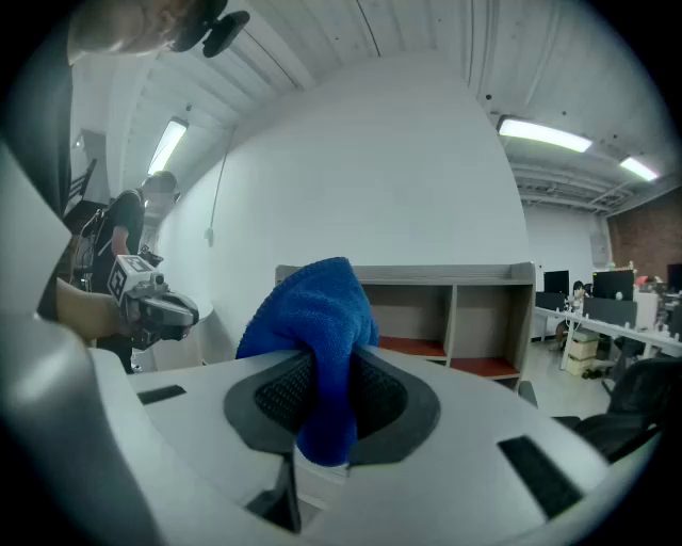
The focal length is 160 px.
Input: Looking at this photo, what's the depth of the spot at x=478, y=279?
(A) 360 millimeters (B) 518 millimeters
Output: A
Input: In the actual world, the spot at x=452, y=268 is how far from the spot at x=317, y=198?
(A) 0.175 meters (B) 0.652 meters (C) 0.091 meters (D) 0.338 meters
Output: B
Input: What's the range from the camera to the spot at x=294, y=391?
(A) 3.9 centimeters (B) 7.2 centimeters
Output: B
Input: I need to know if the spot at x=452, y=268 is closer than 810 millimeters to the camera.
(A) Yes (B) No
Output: A
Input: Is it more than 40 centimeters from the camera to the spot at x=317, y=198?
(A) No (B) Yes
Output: B
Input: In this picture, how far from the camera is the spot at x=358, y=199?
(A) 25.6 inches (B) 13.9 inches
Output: A
